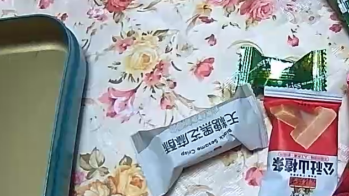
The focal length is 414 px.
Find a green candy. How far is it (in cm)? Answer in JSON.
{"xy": [281, 72], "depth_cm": 25.0}
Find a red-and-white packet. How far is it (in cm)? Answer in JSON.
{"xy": [300, 154], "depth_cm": 23.2}
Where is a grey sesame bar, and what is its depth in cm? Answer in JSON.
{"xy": [201, 141], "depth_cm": 23.0}
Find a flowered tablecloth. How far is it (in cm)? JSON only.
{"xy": [201, 5], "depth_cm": 29.7}
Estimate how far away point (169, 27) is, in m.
0.290
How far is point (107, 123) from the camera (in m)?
0.262
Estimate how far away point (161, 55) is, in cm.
28.1
